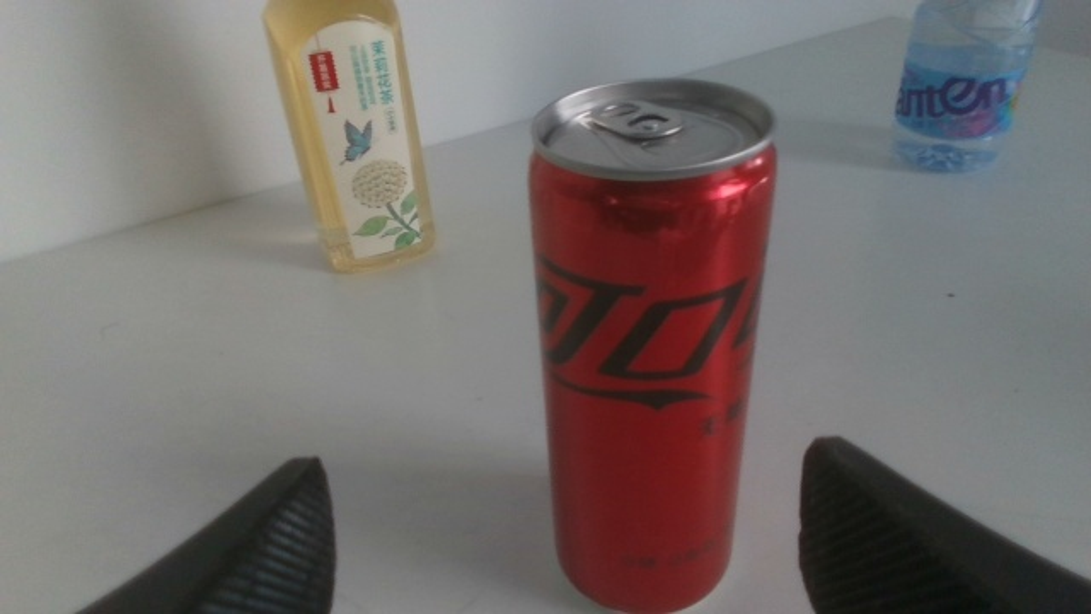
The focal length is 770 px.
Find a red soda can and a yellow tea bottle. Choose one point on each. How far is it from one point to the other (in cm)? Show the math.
Red soda can: at (653, 161), depth ≈ 15.6 cm
Yellow tea bottle: at (334, 36), depth ≈ 34.6 cm
Difference across the image ≈ 15.0 cm
Depth difference = 34.6 - 15.6 = 19.0 cm
Total distance = √(difference across the image² + depth difference²) = √(15.0² + 19.0²) = 24.2 cm
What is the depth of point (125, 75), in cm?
44.8
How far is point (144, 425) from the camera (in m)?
0.32
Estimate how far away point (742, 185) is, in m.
0.16
